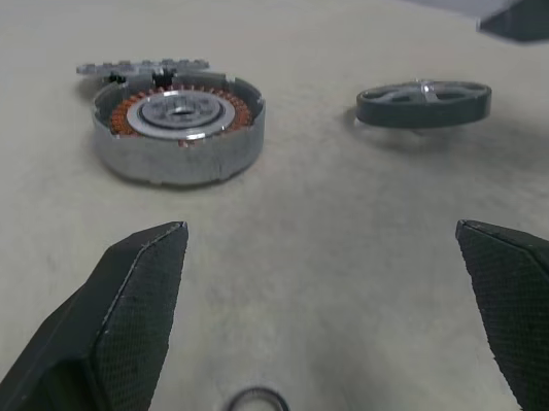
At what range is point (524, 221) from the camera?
18.9cm

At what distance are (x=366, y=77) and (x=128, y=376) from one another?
1.007 feet

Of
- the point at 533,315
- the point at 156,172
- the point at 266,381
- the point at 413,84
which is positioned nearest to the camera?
the point at 533,315

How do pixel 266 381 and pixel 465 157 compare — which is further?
pixel 465 157

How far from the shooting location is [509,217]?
7.52 inches

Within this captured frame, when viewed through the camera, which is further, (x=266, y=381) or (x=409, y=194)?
(x=409, y=194)

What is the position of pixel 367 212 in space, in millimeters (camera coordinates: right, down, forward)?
(43, 3, 191)

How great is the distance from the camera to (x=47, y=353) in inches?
2.26

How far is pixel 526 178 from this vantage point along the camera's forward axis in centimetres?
21.8

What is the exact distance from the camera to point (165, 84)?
0.795ft

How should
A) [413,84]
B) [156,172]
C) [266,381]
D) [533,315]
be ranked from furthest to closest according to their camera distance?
[413,84], [156,172], [266,381], [533,315]

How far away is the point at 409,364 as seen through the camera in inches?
5.13

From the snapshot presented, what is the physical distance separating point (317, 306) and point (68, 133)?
7.33 inches

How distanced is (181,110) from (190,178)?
0.045m

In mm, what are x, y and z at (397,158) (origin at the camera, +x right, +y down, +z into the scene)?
(70, -27, 231)

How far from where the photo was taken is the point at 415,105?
0.703 ft

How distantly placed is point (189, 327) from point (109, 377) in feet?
0.264

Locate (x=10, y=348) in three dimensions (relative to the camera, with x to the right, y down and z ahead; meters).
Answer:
(-0.085, 0.046, 0.130)

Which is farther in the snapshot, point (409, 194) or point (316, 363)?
point (409, 194)

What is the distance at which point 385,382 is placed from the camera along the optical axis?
12.5cm

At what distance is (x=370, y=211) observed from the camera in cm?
19.2

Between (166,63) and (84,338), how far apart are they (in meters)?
0.249

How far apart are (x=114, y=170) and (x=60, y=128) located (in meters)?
0.063
